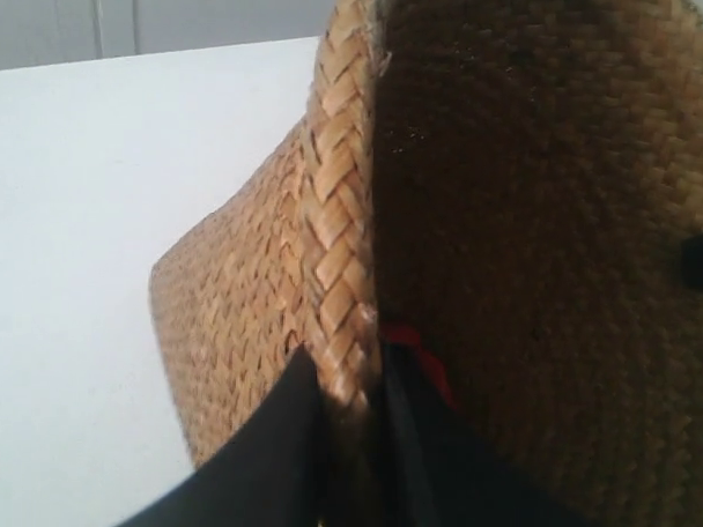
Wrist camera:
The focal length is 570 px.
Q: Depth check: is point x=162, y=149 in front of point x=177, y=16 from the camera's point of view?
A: yes
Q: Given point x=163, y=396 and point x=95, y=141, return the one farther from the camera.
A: point x=95, y=141
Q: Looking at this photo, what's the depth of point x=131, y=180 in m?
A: approx. 0.502 m
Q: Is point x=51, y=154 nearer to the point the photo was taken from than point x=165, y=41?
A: yes
